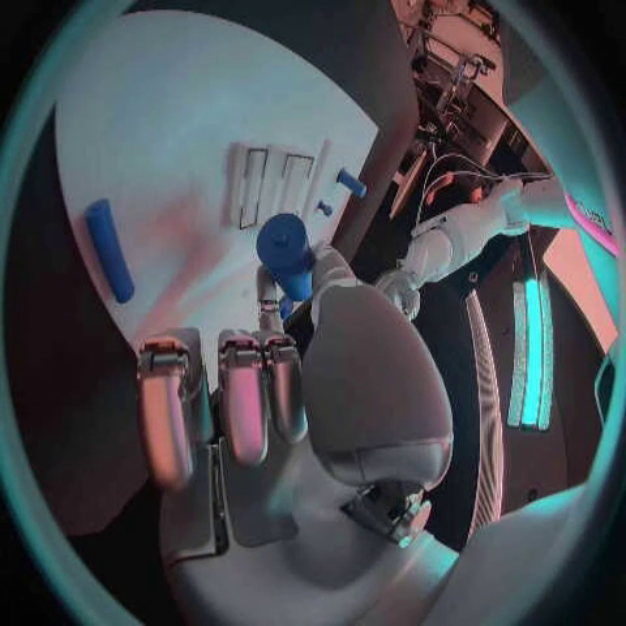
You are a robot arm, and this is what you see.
Question: Range to pixel (239, 185) (centimeters)?
Answer: ~11.2 cm

Question: How far back from the lens is pixel (342, 210) (centimeters)?
Answer: ~33.0 cm

Question: what is distance of pixel (185, 161) to the camera
Answer in centimeters.
Answer: ~7.6 cm

Question: Compare the depth of pixel (330, 163) and pixel (180, 314); which is closer to the camera?
Answer: pixel (180, 314)

Question: Measure pixel (239, 185) to pixel (254, 163), straight line. Answer in centimeters.
Answer: ~1.8 cm

Question: Estimate how far from the lens pixel (247, 311) is. Answer in centimeters.
Answer: ~24.5 cm

Question: Work out how far pixel (254, 163) is from the camera's viewpoint. Answer in centimeters.
Answer: ~10.6 cm

